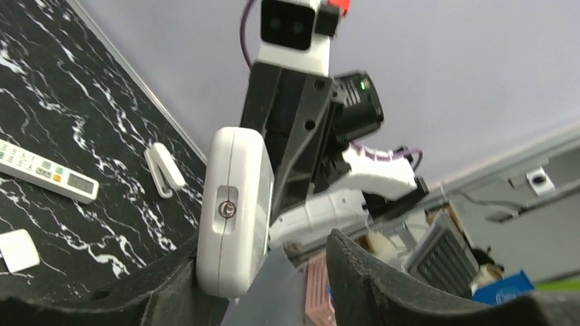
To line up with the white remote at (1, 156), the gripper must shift left.
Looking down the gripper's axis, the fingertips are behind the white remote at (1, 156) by 21.8 centimeters.
